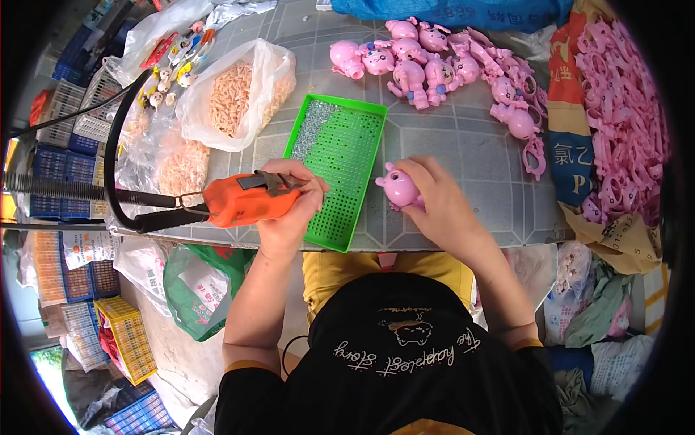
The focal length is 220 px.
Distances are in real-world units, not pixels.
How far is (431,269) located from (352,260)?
192 millimetres

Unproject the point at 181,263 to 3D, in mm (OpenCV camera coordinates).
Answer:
(-558, 181, 623)

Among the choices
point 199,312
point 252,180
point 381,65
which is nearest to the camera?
point 252,180

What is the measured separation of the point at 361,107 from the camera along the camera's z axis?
362 millimetres

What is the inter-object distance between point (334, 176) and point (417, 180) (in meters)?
0.146

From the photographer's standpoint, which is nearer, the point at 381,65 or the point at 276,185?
the point at 276,185

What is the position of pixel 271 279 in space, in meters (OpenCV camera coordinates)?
(-0.086, 0.086, 0.265)

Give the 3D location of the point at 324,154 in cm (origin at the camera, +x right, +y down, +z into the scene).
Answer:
(-2.5, -9.8, 36.8)

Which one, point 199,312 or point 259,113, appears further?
point 199,312

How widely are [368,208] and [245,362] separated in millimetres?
308

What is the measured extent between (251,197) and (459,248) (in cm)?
22.7

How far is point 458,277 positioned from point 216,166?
592mm

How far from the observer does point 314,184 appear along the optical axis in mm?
236

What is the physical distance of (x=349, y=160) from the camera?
0.360m

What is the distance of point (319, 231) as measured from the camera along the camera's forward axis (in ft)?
1.190

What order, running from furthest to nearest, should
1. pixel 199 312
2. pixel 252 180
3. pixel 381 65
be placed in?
pixel 199 312 → pixel 381 65 → pixel 252 180

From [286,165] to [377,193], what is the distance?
0.645 ft

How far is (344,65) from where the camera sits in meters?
0.345

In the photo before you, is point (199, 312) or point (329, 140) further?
point (199, 312)

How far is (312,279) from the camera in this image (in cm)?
50.7

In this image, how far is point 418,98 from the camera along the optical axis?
0.328m

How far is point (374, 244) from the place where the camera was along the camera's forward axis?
35.6cm

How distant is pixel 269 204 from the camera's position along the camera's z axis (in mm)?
171
